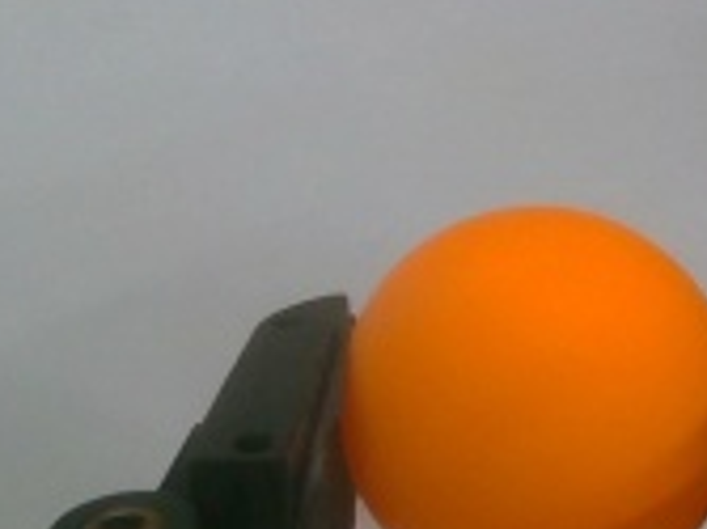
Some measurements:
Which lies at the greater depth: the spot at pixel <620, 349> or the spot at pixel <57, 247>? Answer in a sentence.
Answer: The spot at pixel <57, 247> is the more distant one.
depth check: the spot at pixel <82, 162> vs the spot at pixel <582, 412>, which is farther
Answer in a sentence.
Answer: The spot at pixel <82, 162> is further.
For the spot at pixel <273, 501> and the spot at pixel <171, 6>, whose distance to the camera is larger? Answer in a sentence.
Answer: The more distant is the spot at pixel <171, 6>.
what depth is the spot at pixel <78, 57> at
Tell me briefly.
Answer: 29.9 cm.
